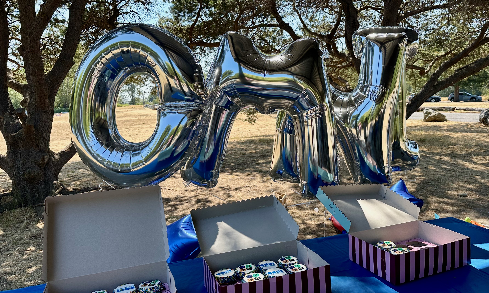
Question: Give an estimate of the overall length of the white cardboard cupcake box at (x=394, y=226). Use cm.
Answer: Around 52 centimetres, longest side.

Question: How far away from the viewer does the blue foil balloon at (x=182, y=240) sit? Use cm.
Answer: It's about 170 centimetres away.

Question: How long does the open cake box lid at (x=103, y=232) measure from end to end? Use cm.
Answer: It measures roughly 36 centimetres.

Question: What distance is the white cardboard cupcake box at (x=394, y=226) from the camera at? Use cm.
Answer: Roughly 138 centimetres.

